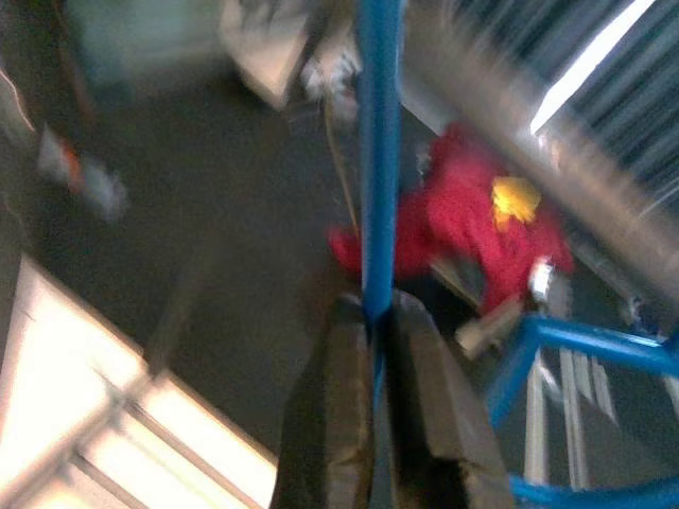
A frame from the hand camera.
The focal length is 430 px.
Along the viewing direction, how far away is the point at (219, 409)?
956 mm

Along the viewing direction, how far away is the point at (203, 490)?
840 mm

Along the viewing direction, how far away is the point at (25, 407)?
787 mm

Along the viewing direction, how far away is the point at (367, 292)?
88 mm

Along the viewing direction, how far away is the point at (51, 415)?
797 mm

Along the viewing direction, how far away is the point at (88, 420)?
821 mm

